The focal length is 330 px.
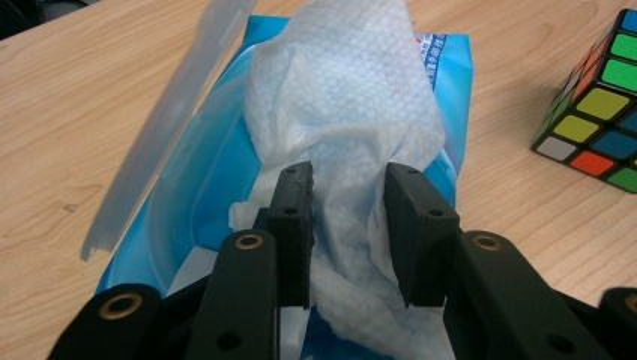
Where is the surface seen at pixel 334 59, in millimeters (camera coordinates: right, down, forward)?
(5, -41, 110)

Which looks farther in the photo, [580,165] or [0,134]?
[0,134]

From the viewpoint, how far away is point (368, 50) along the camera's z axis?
112 mm

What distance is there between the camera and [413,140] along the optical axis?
10.3 cm

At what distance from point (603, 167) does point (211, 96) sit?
198 millimetres

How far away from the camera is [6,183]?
214 mm

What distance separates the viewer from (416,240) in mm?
73

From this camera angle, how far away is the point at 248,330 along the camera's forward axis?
48 millimetres

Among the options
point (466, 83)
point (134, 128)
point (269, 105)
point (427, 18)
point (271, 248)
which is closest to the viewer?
point (271, 248)

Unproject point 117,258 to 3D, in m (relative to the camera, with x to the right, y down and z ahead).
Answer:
(-0.061, 0.024, 0.099)

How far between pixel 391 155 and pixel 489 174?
0.113 metres

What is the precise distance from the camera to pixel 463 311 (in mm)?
66

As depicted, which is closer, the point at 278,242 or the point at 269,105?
the point at 278,242

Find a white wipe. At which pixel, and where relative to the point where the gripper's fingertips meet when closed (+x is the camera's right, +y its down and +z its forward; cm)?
[353,113], offset (0.2, -2.9, -0.8)

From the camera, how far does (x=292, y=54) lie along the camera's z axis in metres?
0.106

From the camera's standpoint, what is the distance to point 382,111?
107mm

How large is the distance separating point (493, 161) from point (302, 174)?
0.145 m
